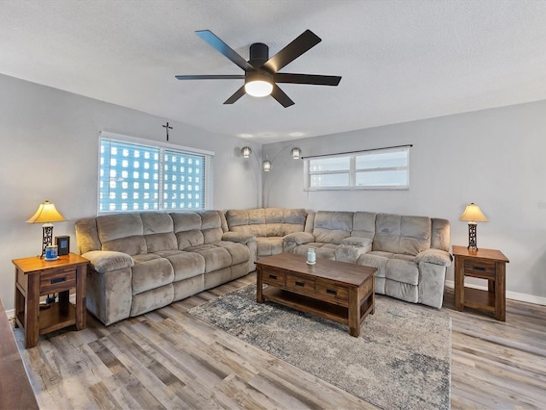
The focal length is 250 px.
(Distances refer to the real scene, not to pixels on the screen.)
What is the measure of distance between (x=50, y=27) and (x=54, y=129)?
1.46 m

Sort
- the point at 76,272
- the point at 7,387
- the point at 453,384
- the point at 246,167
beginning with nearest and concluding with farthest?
the point at 7,387, the point at 453,384, the point at 76,272, the point at 246,167

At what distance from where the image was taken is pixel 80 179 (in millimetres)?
3112

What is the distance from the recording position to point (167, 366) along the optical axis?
75.4 inches

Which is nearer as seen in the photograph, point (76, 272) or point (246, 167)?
point (76, 272)

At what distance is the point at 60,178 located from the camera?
9.63ft

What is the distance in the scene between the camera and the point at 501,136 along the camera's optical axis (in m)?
3.49

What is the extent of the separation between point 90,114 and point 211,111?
1531 mm

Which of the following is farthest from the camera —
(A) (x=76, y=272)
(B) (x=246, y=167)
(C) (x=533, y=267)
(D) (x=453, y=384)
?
(B) (x=246, y=167)

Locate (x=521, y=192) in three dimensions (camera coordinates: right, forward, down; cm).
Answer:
(318, 338, -17)

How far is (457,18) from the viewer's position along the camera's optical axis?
1809 millimetres

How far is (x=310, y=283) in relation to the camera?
104 inches

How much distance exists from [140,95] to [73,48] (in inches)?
39.8

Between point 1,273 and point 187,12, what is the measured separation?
316cm

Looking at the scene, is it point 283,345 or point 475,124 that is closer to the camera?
point 283,345

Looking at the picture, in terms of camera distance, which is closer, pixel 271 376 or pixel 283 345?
pixel 271 376

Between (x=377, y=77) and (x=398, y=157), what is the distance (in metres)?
2.00

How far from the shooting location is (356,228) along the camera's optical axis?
4330 millimetres

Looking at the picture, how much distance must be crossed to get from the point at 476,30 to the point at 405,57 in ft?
1.59

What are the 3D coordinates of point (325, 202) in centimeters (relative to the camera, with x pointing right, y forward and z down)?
(103, 506, -5)

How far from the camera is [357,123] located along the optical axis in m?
4.28

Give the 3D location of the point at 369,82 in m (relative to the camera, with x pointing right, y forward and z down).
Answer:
(1.03, 2.76, -1.31)

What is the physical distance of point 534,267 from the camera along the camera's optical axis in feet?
10.8
